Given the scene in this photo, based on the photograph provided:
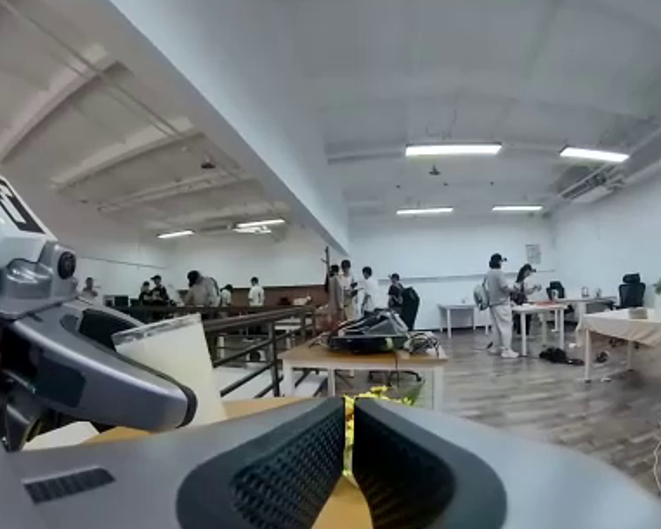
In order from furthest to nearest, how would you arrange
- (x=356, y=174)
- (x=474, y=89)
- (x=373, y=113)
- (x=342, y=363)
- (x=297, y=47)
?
1. (x=356, y=174)
2. (x=373, y=113)
3. (x=474, y=89)
4. (x=297, y=47)
5. (x=342, y=363)

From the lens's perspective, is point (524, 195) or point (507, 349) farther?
point (524, 195)

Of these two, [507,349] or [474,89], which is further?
[507,349]

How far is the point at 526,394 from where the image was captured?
2052mm

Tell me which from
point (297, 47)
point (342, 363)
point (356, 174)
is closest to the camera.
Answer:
point (342, 363)

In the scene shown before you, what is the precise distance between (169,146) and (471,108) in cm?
440.7

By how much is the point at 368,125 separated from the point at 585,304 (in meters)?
5.264

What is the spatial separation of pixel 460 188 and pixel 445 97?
8.737ft

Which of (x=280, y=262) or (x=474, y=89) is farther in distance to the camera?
(x=280, y=262)

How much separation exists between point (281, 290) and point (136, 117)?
13.236ft

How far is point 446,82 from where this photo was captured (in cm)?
262.3

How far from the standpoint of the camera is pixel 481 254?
5.457 meters

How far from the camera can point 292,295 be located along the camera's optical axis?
218.20 inches

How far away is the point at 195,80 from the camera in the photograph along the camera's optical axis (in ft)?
3.714

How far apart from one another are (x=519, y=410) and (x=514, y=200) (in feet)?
16.698

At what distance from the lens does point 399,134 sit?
367.2 cm

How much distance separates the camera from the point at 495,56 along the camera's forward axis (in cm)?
213.3

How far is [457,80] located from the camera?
2576mm

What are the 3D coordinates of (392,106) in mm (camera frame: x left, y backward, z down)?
(-790, -3119, -2087)

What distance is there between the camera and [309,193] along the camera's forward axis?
3.181 m

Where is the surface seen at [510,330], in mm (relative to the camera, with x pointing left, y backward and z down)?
(-2780, -3453, 1010)

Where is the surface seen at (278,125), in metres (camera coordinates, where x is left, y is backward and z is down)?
(0.479, -2.220, -1.248)

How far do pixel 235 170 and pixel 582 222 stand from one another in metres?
6.929
